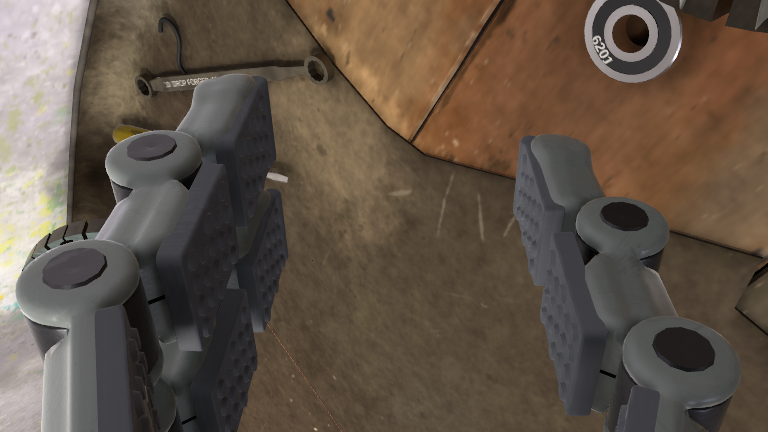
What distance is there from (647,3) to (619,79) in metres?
0.025

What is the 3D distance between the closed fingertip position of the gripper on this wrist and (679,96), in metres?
0.134

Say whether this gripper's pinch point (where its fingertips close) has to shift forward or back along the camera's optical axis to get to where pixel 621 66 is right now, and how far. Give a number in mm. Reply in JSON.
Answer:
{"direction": "forward", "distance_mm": 89}

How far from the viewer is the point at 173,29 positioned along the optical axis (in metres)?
0.400

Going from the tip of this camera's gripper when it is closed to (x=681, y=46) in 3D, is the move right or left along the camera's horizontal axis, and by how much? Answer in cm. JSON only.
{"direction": "right", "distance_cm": 8.8}

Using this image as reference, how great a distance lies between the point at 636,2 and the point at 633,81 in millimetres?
25

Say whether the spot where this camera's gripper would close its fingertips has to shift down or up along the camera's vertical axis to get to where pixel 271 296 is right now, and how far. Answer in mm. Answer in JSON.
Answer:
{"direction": "down", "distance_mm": 21}

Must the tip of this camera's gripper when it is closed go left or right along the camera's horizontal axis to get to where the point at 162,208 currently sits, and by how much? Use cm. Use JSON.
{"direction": "left", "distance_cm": 3.4}

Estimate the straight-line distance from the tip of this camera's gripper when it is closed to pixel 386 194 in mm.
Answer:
196

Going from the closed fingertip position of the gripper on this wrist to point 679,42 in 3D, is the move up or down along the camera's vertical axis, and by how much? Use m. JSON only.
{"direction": "up", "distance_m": 0.048}

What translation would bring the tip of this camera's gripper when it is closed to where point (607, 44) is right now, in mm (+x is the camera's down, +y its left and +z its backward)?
(-51, -69, -89)

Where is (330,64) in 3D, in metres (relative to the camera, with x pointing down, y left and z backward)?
(-0.069, 0.024, -0.330)

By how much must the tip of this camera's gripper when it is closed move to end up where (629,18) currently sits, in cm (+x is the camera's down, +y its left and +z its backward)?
(-6.0, -7.7, -9.1)

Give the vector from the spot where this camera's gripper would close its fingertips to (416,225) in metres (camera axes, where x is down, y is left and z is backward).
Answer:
(0.009, -0.013, -0.190)

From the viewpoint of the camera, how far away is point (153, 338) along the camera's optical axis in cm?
10.0

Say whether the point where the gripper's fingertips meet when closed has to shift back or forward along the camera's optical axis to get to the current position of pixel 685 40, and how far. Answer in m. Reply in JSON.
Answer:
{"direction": "forward", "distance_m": 0.076}

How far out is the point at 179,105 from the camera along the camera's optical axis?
1.414 ft

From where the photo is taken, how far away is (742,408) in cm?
26.0

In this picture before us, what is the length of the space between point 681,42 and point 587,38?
30 millimetres

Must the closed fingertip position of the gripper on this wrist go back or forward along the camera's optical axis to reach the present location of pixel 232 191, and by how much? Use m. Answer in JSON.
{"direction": "back", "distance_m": 0.020}
